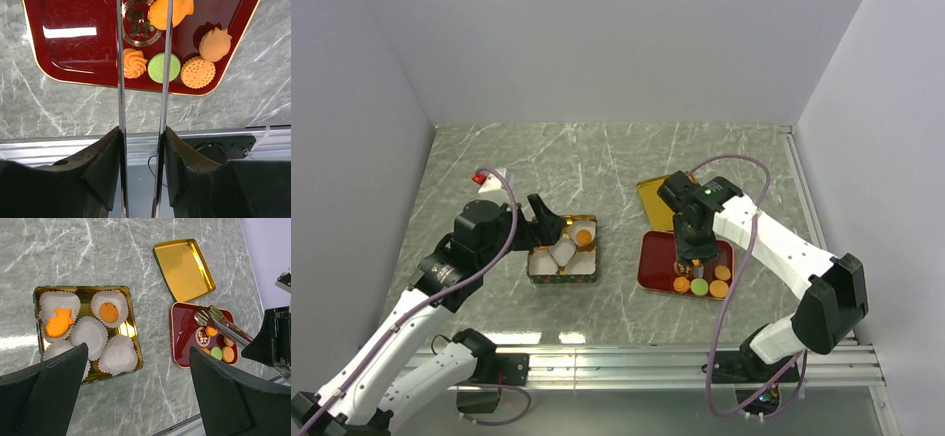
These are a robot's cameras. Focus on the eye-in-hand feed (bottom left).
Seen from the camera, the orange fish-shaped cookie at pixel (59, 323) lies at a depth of 31.5 cm.
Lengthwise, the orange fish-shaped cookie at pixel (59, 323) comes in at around 6.1 cm.
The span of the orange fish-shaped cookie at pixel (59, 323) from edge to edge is 3.6 cm.
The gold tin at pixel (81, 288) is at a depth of 33.1 cm.
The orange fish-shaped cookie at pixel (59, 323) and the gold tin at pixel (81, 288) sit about 7.5 cm from each other.
